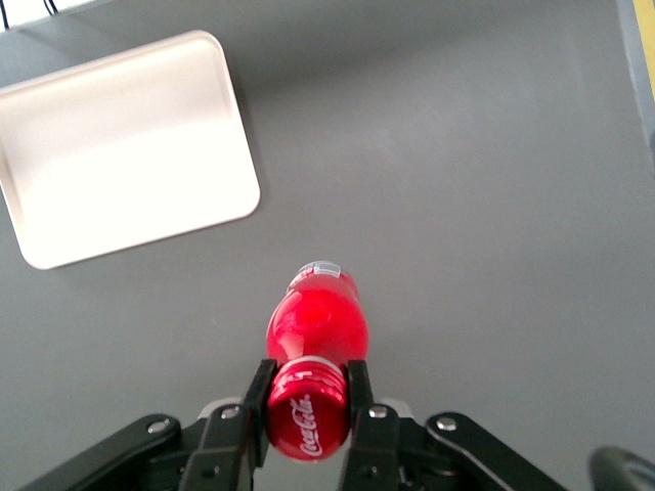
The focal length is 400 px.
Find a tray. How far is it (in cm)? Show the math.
Position in the image: (124, 148)
Opposite edges: (96, 61), (145, 243)
Apparent size = sqrt((145 - 96)**2 + (243 - 61)**2) = 188 px
Actual size ~ 27.2 cm
Depth = focal length * actual size / apparent size = 400 * 27.2 / 188 = 57.9 cm
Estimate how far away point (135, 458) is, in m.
0.095
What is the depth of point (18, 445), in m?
0.619
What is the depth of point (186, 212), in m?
0.578
